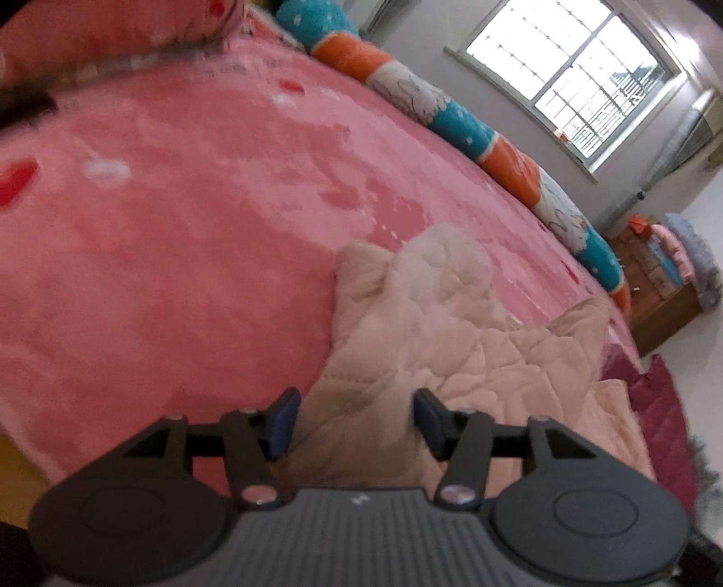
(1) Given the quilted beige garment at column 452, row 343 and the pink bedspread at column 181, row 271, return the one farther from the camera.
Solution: pink bedspread
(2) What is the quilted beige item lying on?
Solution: A bed with a pink cover
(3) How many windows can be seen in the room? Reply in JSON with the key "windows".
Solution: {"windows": 1}
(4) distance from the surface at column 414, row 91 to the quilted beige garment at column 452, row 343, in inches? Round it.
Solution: 41
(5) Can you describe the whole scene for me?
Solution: A quilted beige garment lies crumpled on a pink bed, with black gripper fingers in the foreground. A long bolster in teal, orange and white runs along the far side of the bed. Behind it are a bright window with bars and a wooden piece of furniture with folded fabrics on top.
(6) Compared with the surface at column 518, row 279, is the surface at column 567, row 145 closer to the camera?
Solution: Nope.
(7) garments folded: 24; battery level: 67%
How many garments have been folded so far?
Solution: So far, 24 garments have been folded.
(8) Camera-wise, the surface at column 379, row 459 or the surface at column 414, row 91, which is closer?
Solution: surface at column 379, row 459
